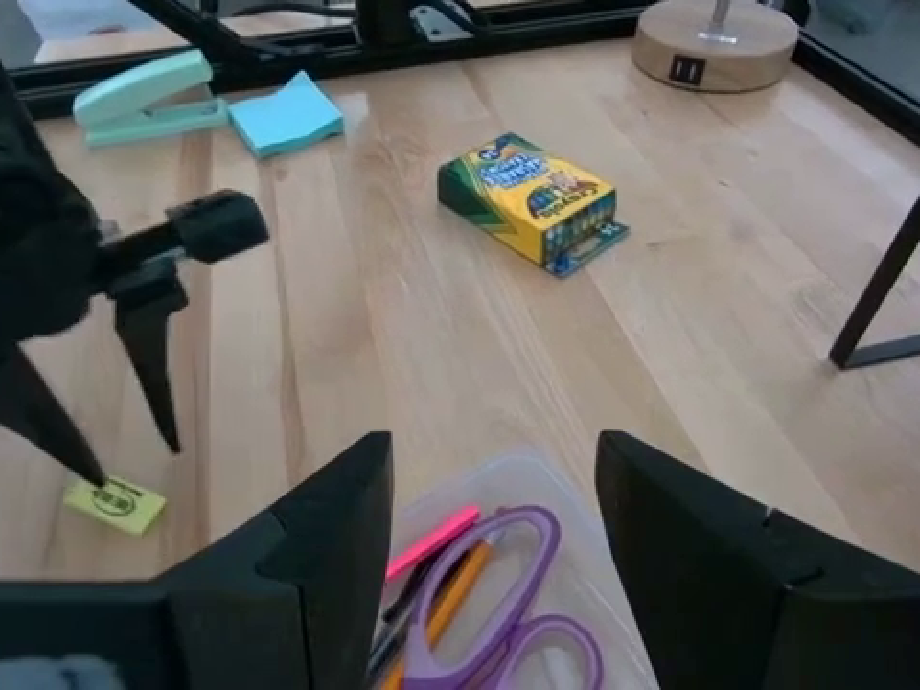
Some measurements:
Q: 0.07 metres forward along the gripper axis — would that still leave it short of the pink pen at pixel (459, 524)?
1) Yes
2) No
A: 1) Yes
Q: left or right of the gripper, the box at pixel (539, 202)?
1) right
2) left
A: 1) right
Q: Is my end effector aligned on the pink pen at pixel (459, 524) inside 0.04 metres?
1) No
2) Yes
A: 1) No
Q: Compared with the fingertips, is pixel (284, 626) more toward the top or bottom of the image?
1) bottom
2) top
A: 1) bottom
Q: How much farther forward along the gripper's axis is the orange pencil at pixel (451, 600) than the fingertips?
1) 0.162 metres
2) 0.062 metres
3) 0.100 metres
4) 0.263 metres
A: 3) 0.100 metres
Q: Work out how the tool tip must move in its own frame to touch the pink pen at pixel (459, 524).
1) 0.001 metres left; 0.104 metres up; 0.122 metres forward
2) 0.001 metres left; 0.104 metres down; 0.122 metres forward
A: 2) 0.001 metres left; 0.104 metres down; 0.122 metres forward
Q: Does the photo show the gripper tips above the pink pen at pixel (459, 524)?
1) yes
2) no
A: 1) yes
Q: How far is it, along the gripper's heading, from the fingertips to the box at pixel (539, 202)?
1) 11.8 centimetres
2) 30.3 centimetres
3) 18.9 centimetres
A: 2) 30.3 centimetres
